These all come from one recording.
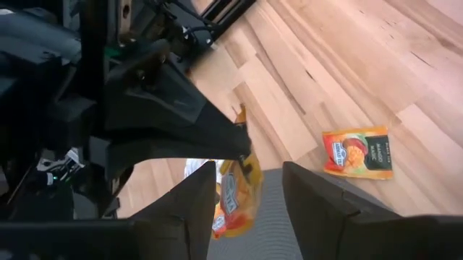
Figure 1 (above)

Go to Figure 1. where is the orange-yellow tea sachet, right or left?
right
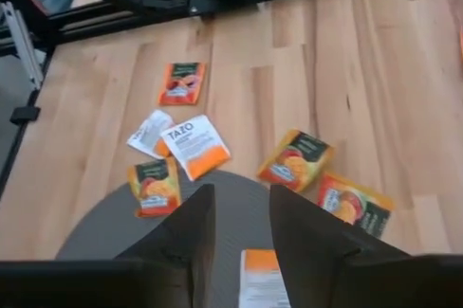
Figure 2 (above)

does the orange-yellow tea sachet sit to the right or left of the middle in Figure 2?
left
